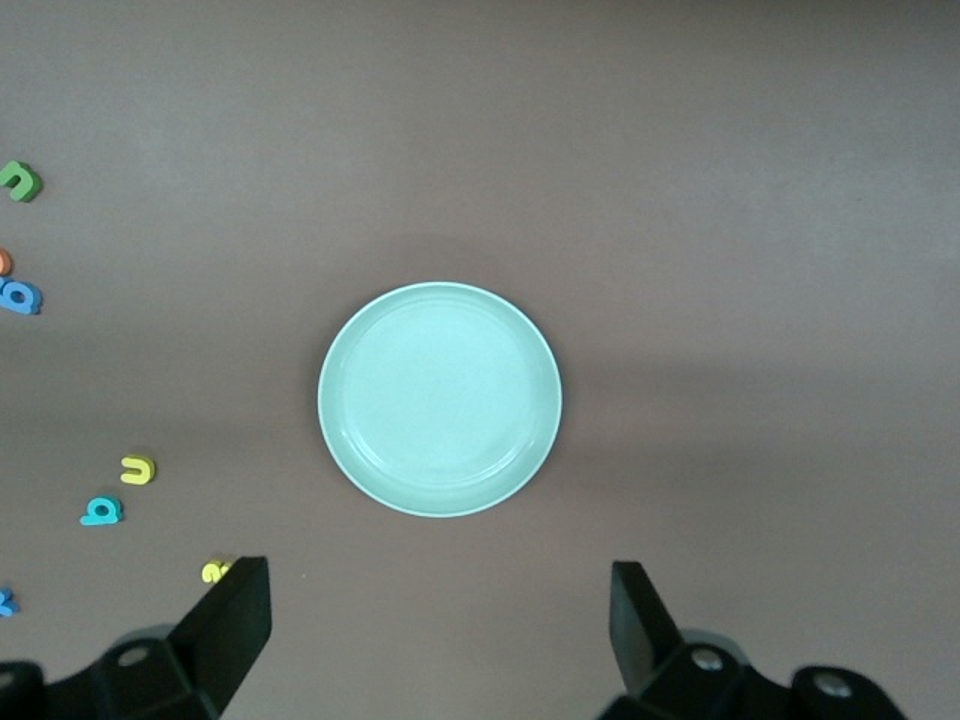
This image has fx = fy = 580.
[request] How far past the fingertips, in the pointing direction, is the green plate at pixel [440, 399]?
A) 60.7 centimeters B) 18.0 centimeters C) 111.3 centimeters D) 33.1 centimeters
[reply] D
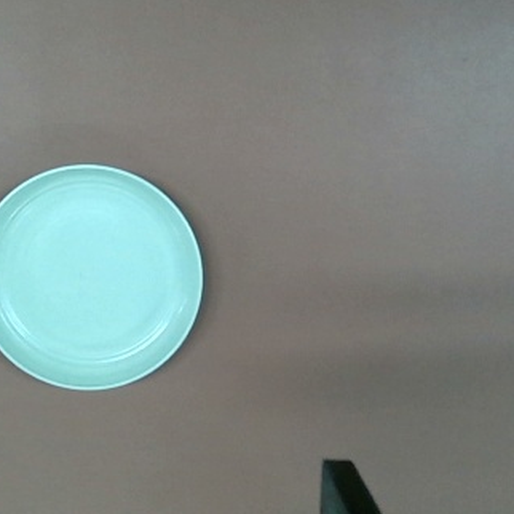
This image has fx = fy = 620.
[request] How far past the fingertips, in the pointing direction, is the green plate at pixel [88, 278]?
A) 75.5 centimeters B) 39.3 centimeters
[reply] B
